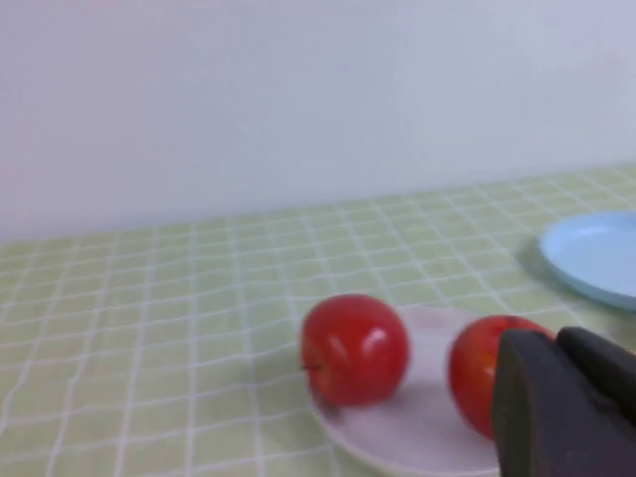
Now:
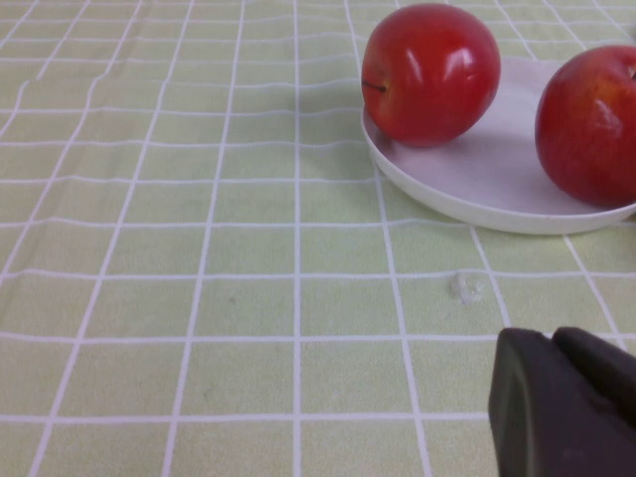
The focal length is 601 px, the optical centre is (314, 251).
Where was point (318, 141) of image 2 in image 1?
[273, 411]
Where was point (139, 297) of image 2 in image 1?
out of view
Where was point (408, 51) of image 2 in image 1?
[334, 339]
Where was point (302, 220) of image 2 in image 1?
out of view
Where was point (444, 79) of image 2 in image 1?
[366, 356]
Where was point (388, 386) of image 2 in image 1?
out of view
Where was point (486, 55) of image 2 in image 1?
[395, 331]
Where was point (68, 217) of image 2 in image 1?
out of view
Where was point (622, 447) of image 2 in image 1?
on the gripper
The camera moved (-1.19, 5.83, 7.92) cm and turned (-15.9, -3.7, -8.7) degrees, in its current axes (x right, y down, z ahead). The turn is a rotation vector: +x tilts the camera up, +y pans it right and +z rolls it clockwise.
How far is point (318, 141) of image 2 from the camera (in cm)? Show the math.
Match in image 1: (273, 411)
Lens distortion: small
Without the rotation = (273, 411) rotated by (15.9, 3.7, 8.7) degrees = (302, 236)
Parallax in y = 236 − 141 = 95 px
Pixels from centre = 236 − 251 = -15 px
Depth = (focal length × move down − pixels from centre × move ahead) / parallax = (601 × 5.83 − (-15) × 7.92) / 95 = (3503.83 − (-118.8)) / 95 = 3622.63 / 95 = 38.1 cm
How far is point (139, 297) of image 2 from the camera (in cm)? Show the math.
Match in image 1: out of view, so can't triangulate
Depth by eye ≈ 28.4 cm
